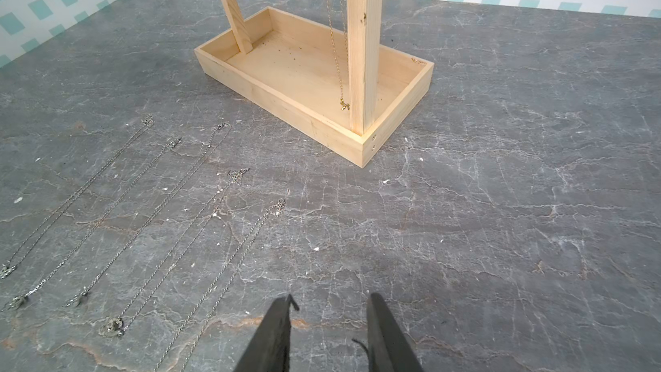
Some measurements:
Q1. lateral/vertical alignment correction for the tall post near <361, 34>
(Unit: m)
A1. 0.023 m right; 0.078 m up

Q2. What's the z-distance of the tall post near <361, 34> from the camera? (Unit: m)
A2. 0.205 m

